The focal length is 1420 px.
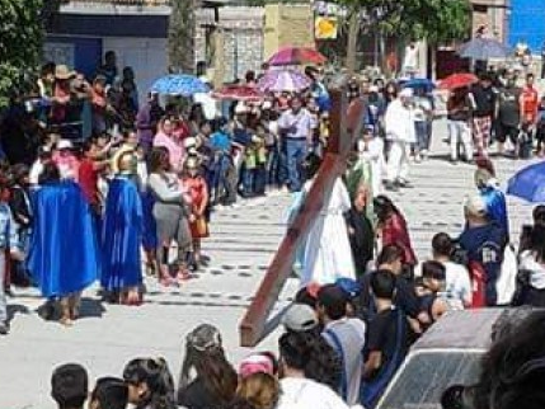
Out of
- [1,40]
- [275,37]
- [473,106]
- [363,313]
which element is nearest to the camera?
[363,313]

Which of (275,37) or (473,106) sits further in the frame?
(275,37)

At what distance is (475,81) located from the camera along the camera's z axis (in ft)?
91.4

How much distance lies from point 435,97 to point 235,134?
53.4 feet

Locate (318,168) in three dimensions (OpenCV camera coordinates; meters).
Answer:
(0.46, -0.36, 14.22)

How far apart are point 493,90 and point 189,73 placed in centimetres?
613

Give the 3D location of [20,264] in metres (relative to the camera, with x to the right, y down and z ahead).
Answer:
(-2.74, 0.66, 15.48)

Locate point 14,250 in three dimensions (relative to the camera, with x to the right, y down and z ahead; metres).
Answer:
(-2.61, 0.47, 14.35)

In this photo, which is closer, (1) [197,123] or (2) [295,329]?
(2) [295,329]

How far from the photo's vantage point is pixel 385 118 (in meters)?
25.1

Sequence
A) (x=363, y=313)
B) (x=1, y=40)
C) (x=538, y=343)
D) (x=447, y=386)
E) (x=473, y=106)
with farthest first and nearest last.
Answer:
(x=473, y=106) → (x=1, y=40) → (x=363, y=313) → (x=447, y=386) → (x=538, y=343)

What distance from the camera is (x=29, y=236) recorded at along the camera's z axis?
49.7ft

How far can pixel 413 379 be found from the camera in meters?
7.89

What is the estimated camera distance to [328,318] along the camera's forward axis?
8.86 metres

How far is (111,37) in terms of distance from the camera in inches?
1110

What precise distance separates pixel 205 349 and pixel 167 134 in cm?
1223

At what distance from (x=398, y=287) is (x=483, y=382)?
27.2 feet

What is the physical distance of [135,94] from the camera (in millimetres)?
26919

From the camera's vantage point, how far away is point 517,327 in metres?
1.49

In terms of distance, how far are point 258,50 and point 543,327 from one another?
128ft

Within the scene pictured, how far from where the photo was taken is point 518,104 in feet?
93.6

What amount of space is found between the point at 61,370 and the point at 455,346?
2439 mm

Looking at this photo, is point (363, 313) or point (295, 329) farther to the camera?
point (363, 313)
